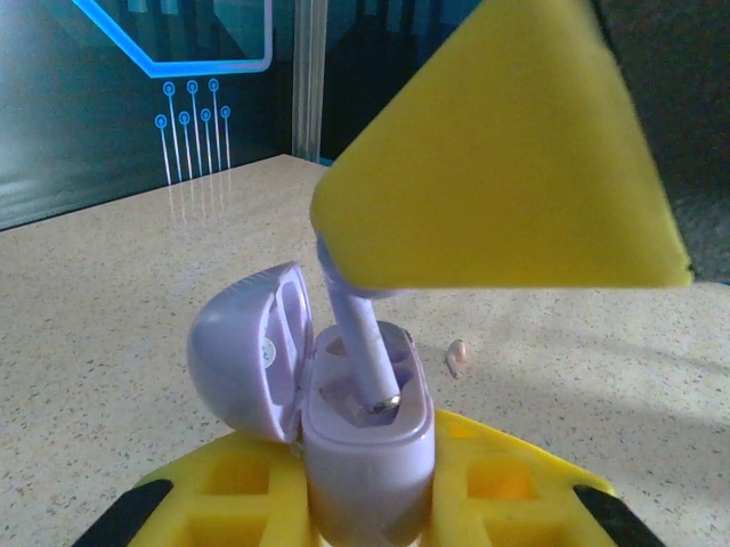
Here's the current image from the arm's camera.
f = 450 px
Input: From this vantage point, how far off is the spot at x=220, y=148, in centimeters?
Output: 67.7 cm
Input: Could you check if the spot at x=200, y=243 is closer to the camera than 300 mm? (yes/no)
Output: no
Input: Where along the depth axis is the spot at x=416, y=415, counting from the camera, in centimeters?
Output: 6.4 cm
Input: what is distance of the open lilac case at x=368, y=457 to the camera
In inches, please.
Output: 2.3 in
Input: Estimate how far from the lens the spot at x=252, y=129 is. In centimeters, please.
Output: 71.9 cm
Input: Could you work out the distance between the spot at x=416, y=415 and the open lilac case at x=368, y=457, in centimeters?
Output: 1.0 cm
